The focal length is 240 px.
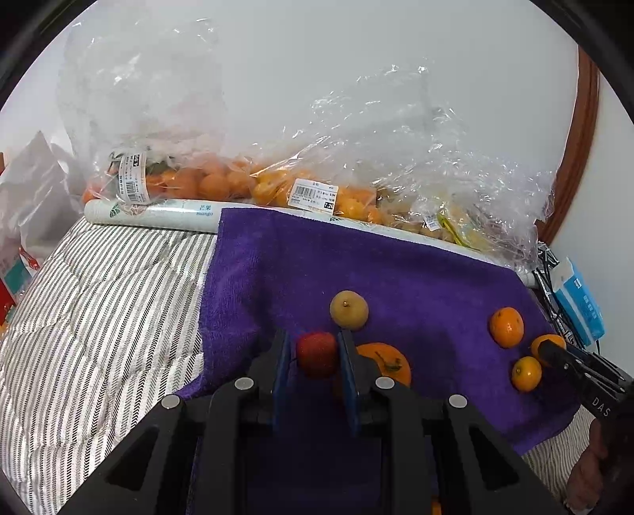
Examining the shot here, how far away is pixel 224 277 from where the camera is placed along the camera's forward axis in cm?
14.7

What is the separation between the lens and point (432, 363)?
0.164 m

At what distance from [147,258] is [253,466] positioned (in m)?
0.195

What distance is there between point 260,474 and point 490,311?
0.270m

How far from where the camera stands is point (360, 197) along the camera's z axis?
0.290 meters

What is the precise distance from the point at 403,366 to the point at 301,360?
56 millimetres

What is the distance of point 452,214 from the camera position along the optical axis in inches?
10.97

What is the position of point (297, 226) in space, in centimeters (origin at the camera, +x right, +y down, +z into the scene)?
(-1.3, -4.2, 20.6)

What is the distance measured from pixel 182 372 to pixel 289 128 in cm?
29.1

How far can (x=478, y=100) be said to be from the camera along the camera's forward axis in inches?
10.51

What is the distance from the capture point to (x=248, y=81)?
0.245 m

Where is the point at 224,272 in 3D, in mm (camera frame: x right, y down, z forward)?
(-58, -2, 151)

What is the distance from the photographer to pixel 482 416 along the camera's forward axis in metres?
0.053

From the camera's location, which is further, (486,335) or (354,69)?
(354,69)

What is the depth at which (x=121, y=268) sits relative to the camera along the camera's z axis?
0.571 ft

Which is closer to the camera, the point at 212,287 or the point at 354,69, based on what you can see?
the point at 212,287
